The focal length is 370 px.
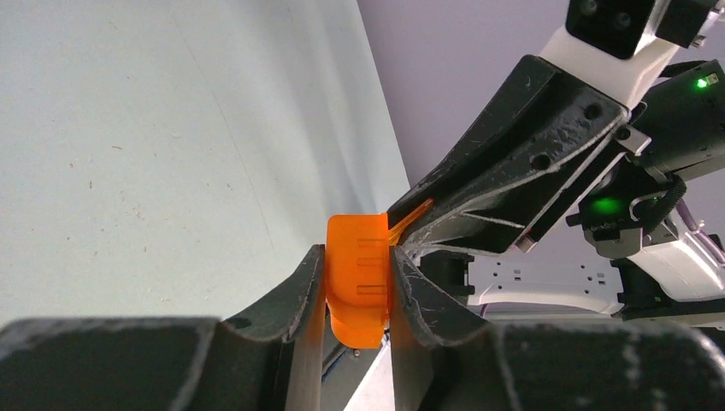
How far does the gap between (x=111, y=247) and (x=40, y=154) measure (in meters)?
0.078

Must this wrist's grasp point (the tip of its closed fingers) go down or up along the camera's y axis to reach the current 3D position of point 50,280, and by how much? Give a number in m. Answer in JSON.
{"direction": "down", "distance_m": 0.030}

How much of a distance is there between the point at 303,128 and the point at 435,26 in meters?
0.413

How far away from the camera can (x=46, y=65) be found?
0.260 meters

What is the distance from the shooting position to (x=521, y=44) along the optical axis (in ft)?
2.248

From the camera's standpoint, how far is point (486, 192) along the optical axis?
0.592 ft

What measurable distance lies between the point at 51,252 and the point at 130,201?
0.064m

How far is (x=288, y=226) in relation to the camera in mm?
449

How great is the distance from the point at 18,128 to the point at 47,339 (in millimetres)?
295

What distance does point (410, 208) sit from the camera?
18.6 cm

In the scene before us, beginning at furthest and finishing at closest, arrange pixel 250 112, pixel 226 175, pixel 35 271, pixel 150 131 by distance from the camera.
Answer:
pixel 250 112, pixel 226 175, pixel 150 131, pixel 35 271

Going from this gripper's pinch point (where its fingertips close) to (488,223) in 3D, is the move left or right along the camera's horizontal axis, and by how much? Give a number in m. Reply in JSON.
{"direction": "right", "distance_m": 0.072}

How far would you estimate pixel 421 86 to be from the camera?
2.589ft

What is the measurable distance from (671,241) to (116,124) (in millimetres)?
482

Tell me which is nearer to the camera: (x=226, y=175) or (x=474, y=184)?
(x=474, y=184)

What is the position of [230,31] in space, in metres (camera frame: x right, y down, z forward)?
(-0.154, -0.199, 0.417)

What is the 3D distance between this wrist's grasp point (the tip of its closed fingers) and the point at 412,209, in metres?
0.048

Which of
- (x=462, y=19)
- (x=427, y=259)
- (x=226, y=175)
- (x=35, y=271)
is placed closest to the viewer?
(x=35, y=271)

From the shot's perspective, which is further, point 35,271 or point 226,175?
point 226,175

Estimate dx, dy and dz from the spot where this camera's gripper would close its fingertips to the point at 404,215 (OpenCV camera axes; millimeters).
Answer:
(22, -14, 36)

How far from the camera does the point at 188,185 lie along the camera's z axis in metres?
0.341

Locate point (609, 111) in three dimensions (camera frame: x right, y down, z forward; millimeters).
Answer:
(116, -45, 173)

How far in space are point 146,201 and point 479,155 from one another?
0.268 metres

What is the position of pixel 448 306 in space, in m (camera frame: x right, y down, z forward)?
(0.019, 0.023, 0.084)

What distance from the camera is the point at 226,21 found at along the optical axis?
1.359ft

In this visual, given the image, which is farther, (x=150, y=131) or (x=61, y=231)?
(x=150, y=131)

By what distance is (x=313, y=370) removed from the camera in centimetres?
8.9
